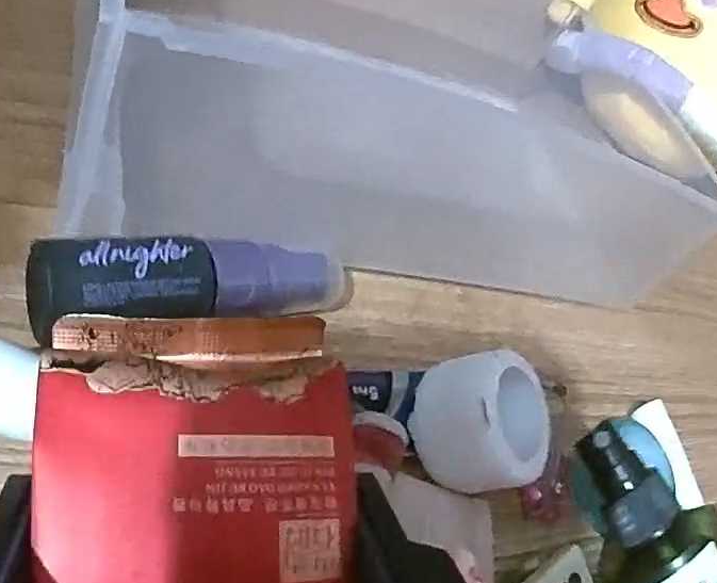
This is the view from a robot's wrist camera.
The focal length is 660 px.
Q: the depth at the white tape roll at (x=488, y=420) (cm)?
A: 16.2 centimeters.
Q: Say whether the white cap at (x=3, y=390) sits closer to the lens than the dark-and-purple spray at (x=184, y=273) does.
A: Yes.
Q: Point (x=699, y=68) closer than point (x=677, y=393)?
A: No.
